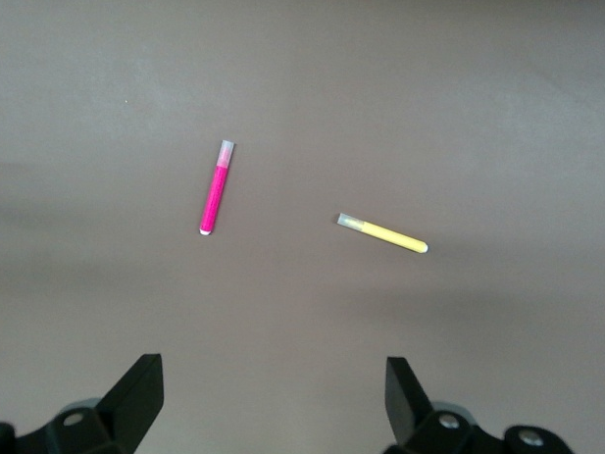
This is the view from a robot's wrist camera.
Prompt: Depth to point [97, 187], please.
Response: 527mm

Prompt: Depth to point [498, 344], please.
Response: 569mm

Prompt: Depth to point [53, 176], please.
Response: 523mm

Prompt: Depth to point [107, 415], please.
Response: 113mm

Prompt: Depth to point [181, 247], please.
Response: 542mm

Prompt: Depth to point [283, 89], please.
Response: 503mm

